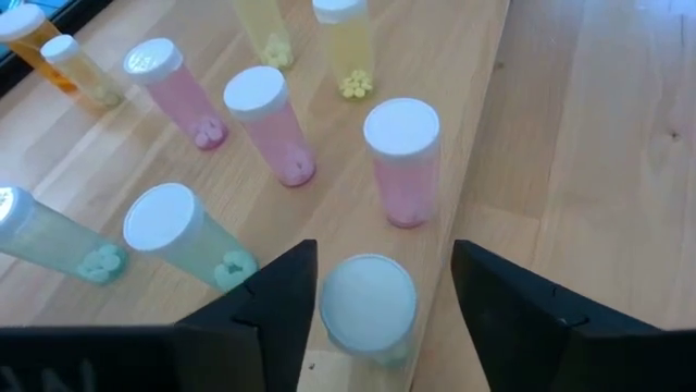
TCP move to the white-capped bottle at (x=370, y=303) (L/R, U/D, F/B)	Left 0 centimeters, then down 0 centimeters, then back 2 centimeters
